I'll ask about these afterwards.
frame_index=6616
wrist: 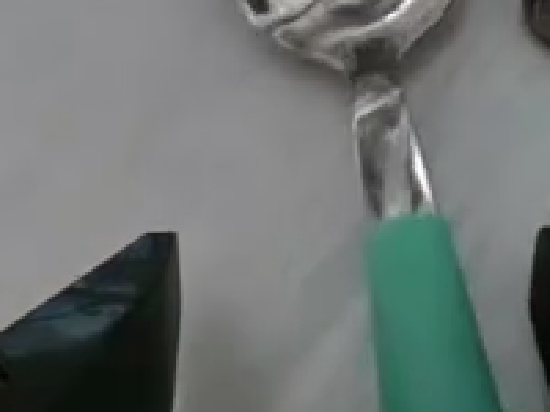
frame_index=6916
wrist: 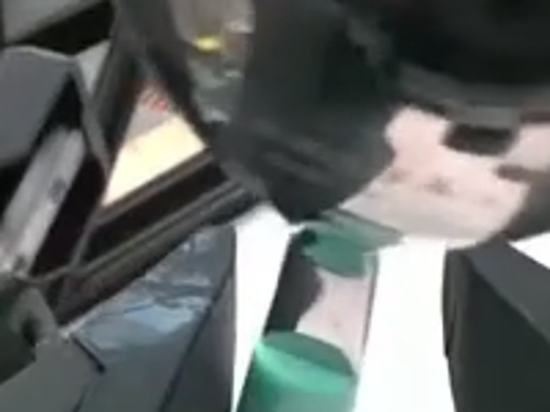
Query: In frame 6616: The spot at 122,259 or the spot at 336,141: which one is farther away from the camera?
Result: the spot at 336,141
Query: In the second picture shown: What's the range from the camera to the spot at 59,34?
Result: 82.8 cm
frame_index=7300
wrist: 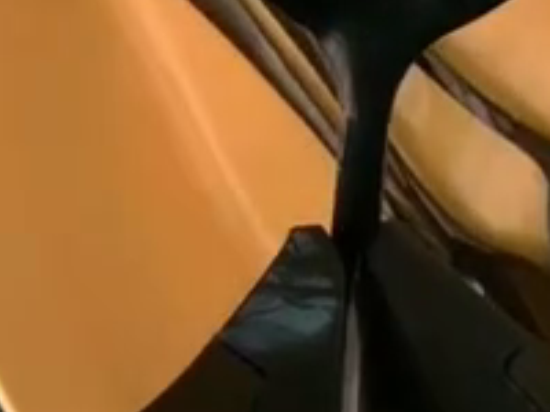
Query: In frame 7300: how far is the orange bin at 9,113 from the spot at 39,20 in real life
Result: 2.5 cm
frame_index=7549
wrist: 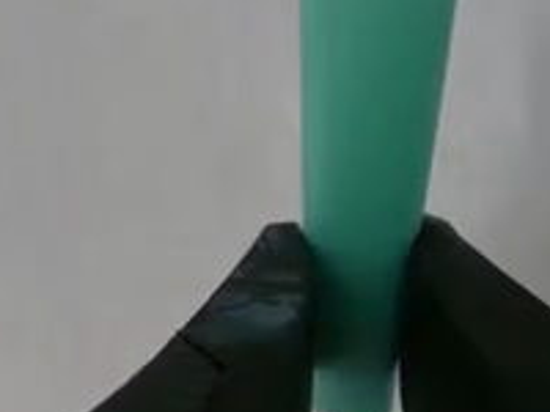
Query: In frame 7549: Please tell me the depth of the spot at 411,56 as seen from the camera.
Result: 8.3 cm
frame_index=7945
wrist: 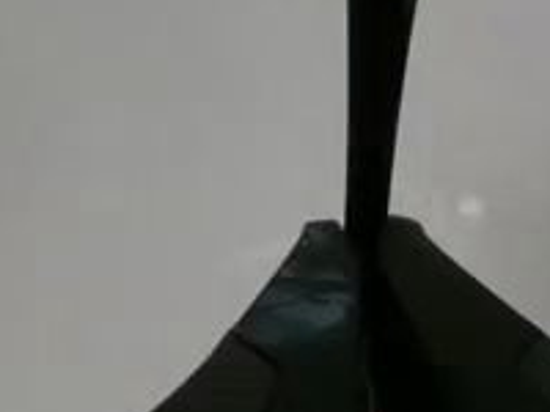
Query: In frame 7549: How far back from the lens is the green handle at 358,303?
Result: 9.5 cm
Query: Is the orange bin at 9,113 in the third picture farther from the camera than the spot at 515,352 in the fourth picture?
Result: yes
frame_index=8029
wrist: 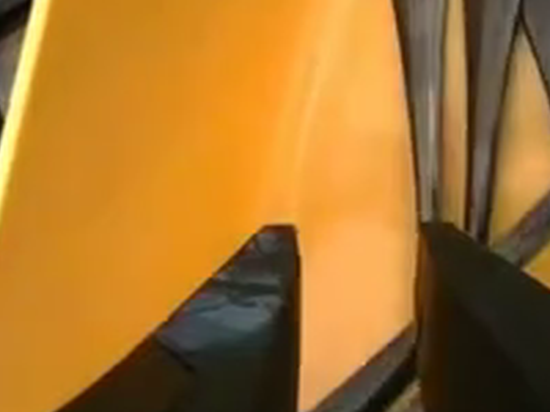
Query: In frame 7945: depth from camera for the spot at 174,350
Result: 30.2 cm
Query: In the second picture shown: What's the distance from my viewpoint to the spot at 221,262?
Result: 9.4 cm
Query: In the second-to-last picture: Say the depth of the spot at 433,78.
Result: 26.6 cm
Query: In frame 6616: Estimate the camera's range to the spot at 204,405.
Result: 10.8 cm
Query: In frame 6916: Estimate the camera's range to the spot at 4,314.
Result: 19.3 cm
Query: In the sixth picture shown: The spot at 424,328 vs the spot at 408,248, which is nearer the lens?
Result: the spot at 424,328
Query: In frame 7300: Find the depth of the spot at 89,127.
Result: 20.4 cm
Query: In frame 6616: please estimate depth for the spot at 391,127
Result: 11.6 cm
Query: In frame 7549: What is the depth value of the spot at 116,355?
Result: 19.4 cm
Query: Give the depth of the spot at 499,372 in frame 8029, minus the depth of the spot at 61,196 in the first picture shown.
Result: -4.6 cm
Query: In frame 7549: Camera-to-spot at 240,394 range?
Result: 6.7 cm
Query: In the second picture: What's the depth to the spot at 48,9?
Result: 83.0 cm
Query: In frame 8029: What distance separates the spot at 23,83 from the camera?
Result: 13.2 cm
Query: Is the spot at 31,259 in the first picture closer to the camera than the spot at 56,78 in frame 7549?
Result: yes
